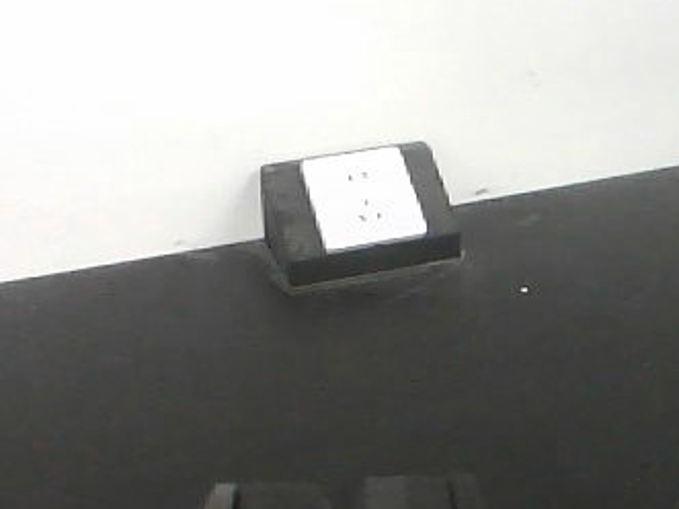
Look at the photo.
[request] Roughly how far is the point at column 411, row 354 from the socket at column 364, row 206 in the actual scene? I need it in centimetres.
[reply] Roughly 15.6 cm.
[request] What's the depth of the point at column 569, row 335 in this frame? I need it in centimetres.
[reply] Roughly 72.7 cm.
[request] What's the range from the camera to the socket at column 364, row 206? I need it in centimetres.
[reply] Roughly 81.9 cm.
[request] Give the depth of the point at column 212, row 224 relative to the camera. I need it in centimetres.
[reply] Roughly 85.1 cm.
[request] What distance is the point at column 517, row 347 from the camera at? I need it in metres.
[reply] Roughly 0.715 m.
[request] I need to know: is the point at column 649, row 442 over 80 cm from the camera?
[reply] Nope.
